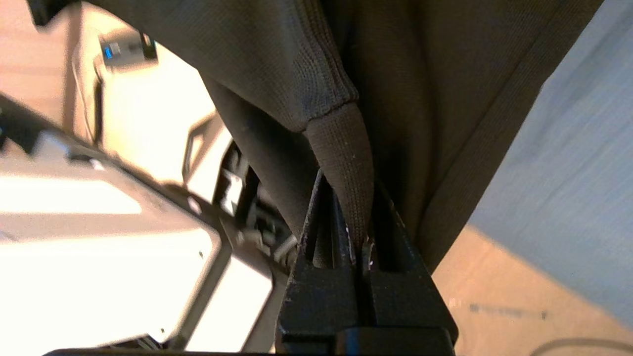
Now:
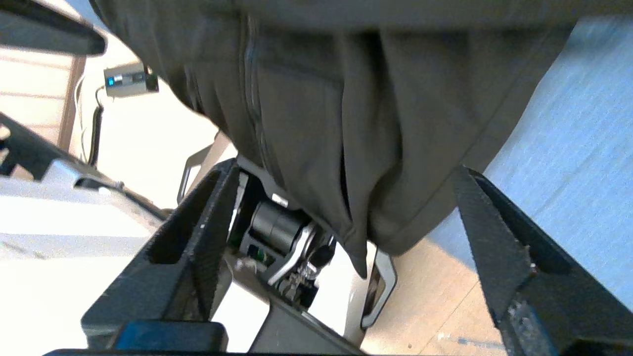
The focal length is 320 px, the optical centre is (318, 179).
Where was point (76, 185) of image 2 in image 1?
[68, 161]
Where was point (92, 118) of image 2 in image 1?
[94, 93]
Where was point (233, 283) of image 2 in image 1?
[232, 257]
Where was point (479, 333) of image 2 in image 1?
[492, 299]
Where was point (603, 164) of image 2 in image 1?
out of view
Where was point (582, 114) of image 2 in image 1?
out of view
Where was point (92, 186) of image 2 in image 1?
[85, 162]
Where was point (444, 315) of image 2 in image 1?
[456, 282]
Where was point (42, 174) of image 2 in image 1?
[34, 150]
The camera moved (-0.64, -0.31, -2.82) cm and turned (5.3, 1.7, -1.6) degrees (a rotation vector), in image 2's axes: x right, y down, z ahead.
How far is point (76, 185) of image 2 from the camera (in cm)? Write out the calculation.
Match in image 1: (68, 161)
Lens distortion: small
Without the rotation = (68, 161) rotated by (-5.3, -1.7, 1.6) degrees = (53, 183)
Shift in x = 53 - 76 = -23 px
Pixels from centre = 53 - 318 = -265 px
Depth = (focal length × move right - pixels from centre × move ahead) / shift = (320 × (-0.64) - (-265) × (-2.82)) / (-23) = (-204.8 - 747.3) / (-23) = -952.1 / (-23) = 41.4 cm
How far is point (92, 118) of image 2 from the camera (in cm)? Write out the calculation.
Match in image 1: (94, 93)
Lens distortion: small
Without the rotation = (94, 93) rotated by (-5.3, -1.7, 1.6) degrees = (87, 116)
Shift in x = 87 - 92 = -5 px, too small to triangulate
Estimated depth ≈ 135.3 cm
